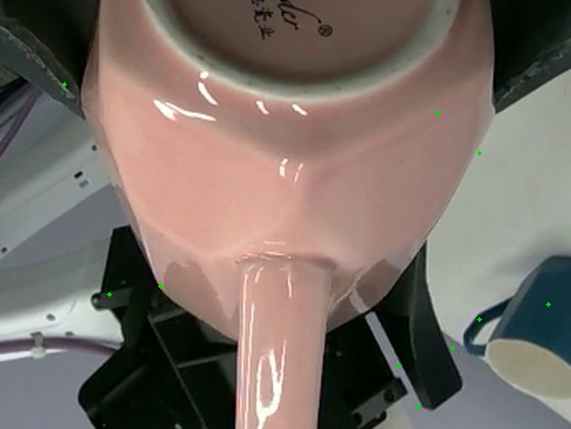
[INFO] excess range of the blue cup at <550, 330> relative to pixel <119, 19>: 45.8 centimetres
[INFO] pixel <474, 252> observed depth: 68.3 centimetres
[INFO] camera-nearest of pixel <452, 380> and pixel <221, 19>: pixel <221, 19>
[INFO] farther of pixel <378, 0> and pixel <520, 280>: pixel <520, 280>
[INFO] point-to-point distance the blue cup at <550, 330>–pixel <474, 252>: 14.9 centimetres
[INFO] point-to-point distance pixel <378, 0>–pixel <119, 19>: 3.6 centimetres
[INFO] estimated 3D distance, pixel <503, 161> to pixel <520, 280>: 16.2 centimetres
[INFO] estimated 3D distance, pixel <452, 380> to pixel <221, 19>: 25.8 centimetres
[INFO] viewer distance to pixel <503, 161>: 56.7 centimetres
